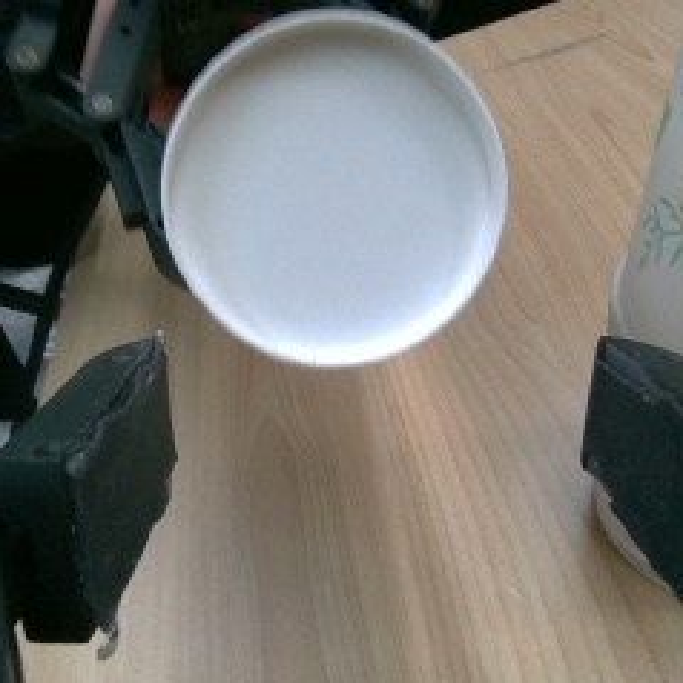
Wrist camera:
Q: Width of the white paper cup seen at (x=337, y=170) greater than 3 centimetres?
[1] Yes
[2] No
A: 1
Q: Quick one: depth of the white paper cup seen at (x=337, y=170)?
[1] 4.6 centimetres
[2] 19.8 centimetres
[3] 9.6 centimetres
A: 3
